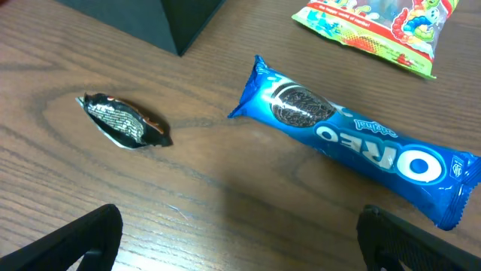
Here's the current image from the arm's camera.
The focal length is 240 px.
Side offset from my fingertips to the blue Oreo pack? (in inches) Format: JSON Count right as positive. Answer: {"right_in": 5.1}
Camera-to-small dark wrapper seen at x=125, y=126 range? (in inches) Format: JSON Answer: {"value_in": 7.5}
How much lateral travel brings the tool tip in line with the small dark wrapper seen at x=125, y=126? (in inches) Format: JSON Count right as positive. Answer: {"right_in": -3.5}
